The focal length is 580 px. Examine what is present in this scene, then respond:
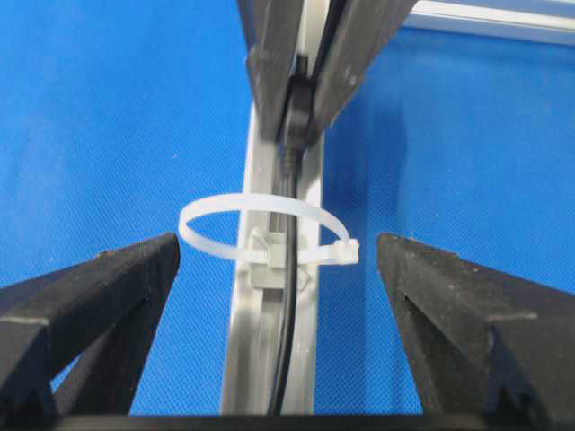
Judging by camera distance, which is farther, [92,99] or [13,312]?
[92,99]

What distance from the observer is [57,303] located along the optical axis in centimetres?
9.7

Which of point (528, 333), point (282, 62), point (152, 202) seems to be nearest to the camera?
point (528, 333)

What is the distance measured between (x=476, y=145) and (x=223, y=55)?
126 mm

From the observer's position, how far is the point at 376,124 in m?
0.267

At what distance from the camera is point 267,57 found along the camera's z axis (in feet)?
0.533

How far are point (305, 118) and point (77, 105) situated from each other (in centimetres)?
12.8

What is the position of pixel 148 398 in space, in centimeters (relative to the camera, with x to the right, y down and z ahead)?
(-4.8, 6.2, 20.7)

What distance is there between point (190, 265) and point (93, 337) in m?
0.129

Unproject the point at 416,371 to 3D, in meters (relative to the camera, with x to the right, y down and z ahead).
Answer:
(0.029, 0.032, 0.128)

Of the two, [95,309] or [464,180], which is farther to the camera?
[464,180]

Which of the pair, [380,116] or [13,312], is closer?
[13,312]

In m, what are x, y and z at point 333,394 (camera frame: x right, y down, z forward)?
(0.018, 0.062, 0.214)

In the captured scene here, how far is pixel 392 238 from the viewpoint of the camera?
0.143 metres

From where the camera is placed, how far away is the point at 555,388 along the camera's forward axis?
0.078 m

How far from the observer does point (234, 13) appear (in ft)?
0.953

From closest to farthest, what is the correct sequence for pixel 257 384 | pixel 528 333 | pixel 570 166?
pixel 528 333, pixel 257 384, pixel 570 166

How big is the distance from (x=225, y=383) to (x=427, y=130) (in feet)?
0.491

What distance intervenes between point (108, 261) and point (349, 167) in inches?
6.01

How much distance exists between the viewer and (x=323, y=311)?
22.7 centimetres

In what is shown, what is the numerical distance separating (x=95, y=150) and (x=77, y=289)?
0.157 meters

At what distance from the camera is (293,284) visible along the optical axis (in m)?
0.184

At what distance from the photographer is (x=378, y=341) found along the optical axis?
22.4cm
